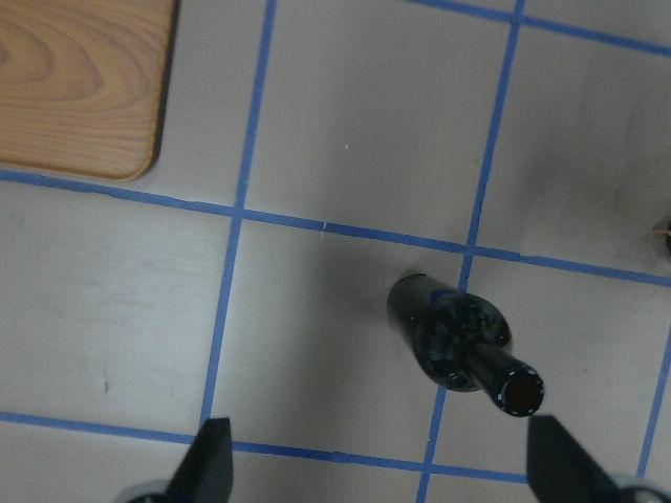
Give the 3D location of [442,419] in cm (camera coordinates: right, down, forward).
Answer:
(11.0, 18.1, 51.9)

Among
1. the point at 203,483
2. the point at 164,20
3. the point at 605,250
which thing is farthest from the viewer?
the point at 605,250

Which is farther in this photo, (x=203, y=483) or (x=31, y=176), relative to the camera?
(x=31, y=176)

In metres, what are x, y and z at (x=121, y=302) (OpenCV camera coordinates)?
(-0.219, 0.052, 0.485)

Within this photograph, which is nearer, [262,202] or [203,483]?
[203,483]

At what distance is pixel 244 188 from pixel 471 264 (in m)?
0.246

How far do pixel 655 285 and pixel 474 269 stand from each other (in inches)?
7.98

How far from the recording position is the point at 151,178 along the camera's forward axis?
1.564 feet

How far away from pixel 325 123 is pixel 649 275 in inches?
15.07

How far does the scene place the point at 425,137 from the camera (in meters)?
0.492

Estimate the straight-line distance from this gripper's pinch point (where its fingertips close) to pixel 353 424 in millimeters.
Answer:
374

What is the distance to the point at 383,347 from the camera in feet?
1.666

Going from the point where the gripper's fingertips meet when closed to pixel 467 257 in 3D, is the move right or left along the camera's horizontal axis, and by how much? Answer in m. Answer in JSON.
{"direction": "right", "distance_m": 0.121}

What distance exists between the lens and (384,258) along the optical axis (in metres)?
0.500

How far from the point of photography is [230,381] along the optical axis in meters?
0.500

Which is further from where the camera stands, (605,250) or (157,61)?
(605,250)

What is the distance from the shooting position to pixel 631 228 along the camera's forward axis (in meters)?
0.516

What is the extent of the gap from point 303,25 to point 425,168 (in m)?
0.184

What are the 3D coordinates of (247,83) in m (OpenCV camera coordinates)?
(-0.090, -0.164, 0.476)

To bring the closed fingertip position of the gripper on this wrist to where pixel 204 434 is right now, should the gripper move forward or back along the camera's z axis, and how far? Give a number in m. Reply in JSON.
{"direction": "back", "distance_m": 0.027}

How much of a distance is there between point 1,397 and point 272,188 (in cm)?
34.4

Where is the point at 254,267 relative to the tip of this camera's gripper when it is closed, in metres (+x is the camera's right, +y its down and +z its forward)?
(-0.099, -0.041, 0.331)

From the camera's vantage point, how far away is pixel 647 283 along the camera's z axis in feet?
1.715

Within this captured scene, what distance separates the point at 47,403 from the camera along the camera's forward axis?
48.8cm

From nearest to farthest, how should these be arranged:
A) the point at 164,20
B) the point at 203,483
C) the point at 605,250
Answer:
1. the point at 203,483
2. the point at 164,20
3. the point at 605,250

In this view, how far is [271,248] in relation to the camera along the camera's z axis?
0.491m

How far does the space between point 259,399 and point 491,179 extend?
331 mm
